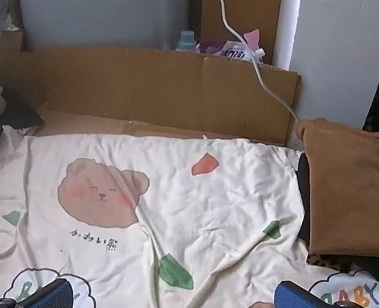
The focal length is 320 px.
By my estimate, point (89, 44) is 0.828 m from the camera.
The flat brown cardboard wall at pixel (166, 87) lies at roughly 0.825 m from the camera.
The estimated distance from point (82, 64) to point (328, 195) is 0.696 m.
Point (84, 14) has a depth from the camera of 0.779 m.
Between point (84, 296) and point (82, 64), the one more in the foreground is point (84, 296).
The folded brown cloth at pixel (360, 190) has a depth from the camera of 0.559 m.
